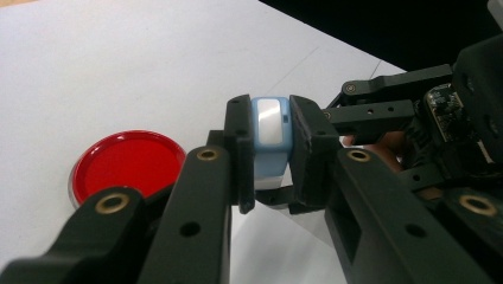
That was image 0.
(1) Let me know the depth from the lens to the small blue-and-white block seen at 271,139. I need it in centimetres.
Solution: 10.1
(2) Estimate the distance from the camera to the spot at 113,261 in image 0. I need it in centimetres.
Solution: 4.9
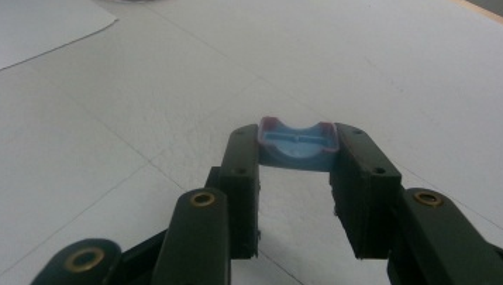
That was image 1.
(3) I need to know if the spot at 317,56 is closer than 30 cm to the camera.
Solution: yes
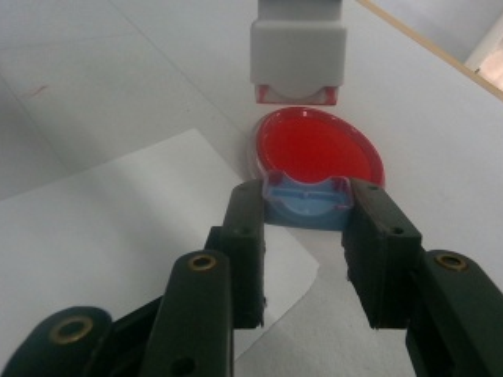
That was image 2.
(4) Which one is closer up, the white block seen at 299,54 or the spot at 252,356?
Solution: white block seen at 299,54
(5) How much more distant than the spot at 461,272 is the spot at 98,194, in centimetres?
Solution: 8.9
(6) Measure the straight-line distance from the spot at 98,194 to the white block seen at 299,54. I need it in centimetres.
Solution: 10.9
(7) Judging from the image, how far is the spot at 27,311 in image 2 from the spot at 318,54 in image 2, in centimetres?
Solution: 12.2
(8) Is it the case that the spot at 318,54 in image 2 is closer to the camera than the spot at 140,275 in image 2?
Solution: yes
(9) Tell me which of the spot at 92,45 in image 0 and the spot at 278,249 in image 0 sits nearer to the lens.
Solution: spot at 278,249 in image 0
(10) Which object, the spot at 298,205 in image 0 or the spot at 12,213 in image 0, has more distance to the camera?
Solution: spot at 12,213 in image 0
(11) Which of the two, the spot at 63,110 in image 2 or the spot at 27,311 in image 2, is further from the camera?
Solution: spot at 63,110 in image 2
